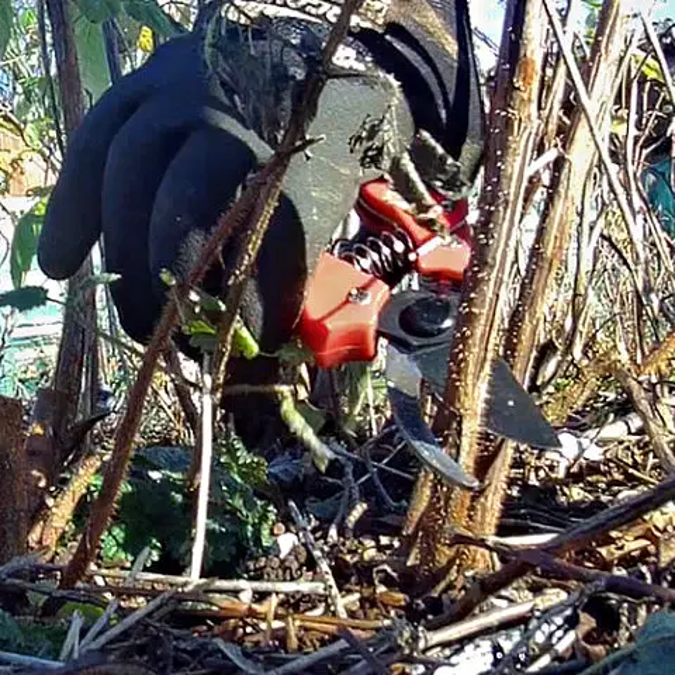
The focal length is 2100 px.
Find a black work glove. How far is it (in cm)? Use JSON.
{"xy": [193, 182], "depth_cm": 74.3}
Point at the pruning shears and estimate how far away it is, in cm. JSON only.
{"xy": [408, 319], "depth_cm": 76.1}
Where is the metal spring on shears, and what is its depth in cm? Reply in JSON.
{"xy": [378, 255], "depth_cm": 79.5}
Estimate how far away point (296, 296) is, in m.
0.752
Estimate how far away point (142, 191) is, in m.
0.762
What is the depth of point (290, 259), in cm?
75.5
